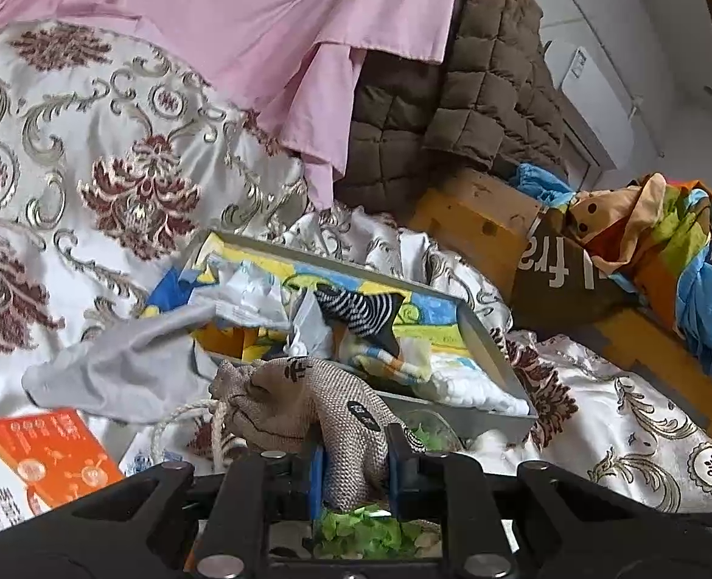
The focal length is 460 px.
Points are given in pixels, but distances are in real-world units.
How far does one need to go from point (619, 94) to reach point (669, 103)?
0.78 m

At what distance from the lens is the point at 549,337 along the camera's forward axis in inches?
24.48

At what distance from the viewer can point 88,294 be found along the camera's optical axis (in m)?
0.36

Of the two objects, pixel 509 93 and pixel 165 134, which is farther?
pixel 509 93

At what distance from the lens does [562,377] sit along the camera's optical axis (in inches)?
18.43

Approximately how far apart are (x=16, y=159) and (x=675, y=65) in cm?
319.7

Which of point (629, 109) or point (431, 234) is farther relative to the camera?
point (629, 109)

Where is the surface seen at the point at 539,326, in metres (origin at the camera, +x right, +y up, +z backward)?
(0.270, -0.052, -0.631)

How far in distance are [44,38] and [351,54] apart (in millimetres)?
558

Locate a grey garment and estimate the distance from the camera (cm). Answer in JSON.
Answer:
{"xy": [125, 369], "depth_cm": 25.5}

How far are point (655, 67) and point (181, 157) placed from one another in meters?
2.73

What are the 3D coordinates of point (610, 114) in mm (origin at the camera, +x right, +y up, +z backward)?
(1140, 810, -1713)

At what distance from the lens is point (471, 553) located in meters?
0.06

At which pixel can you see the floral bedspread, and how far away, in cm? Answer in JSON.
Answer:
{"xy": [46, 181], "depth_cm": 40.5}

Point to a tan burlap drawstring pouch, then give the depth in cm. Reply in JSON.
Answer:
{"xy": [308, 406], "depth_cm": 14.8}

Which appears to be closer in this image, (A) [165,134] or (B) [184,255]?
(B) [184,255]

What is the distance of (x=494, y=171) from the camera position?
86.8 cm

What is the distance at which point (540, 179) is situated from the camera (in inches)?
31.14

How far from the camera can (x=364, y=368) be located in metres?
0.36

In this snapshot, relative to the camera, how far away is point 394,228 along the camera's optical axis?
0.73m
